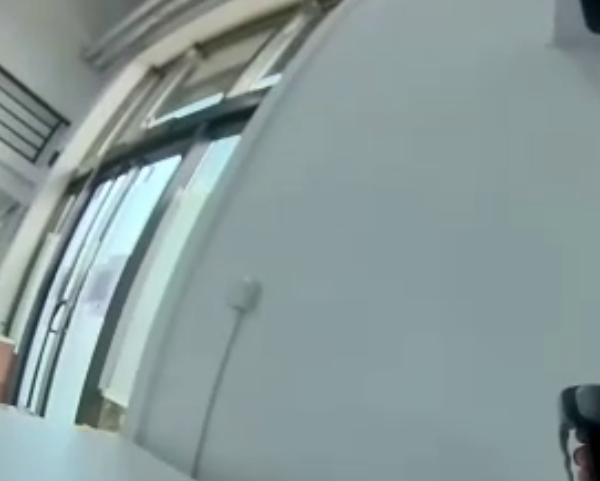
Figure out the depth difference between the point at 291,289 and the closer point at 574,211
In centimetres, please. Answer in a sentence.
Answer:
Relative to the point at 574,211, the point at 291,289 is further back by 27.4 centimeters.
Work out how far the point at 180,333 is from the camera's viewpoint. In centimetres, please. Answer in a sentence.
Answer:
Relative to the camera, the point at 180,333 sits at a depth of 109.4 centimeters.
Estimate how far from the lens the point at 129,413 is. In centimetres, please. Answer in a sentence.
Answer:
The depth at the point at 129,413 is 101.9 centimeters.
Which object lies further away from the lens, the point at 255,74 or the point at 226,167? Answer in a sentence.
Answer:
Of the point at 255,74 and the point at 226,167, the one sitting further away is the point at 255,74.
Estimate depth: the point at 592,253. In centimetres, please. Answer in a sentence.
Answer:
In this image, the depth of the point at 592,253 is roughly 60.5 centimeters.
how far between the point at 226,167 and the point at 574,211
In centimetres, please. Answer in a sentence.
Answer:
A straight line from the point at 226,167 to the point at 574,211 would be 120.1 centimeters long.
